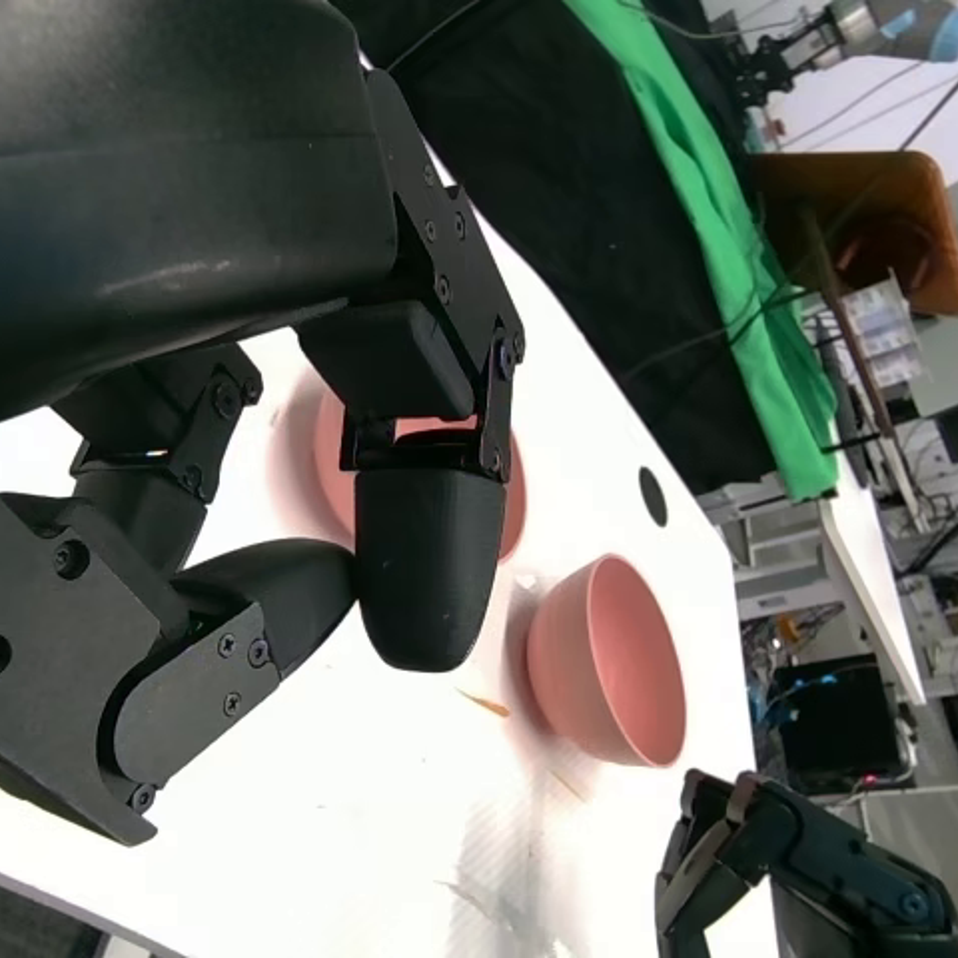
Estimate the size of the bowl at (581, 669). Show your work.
True span ≈ 10.2 cm
Opposite edges: (568, 577), (643, 766)
Apparent span = √((643 − 568)² + (766 − 577)²) = 203 px
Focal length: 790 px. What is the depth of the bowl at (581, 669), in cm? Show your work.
Depth = focal length × true span ÷ apparent span = 790 × 10.2 ÷ 203 = 39.7 cm
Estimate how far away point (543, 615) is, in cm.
43.4
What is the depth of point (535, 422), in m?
0.56
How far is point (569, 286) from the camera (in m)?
0.90
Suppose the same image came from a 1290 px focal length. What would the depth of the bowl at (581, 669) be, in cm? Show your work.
Depth = focal length × true span ÷ apparent span = 1290 × 10.2 ÷ 203 = 64.8 cm
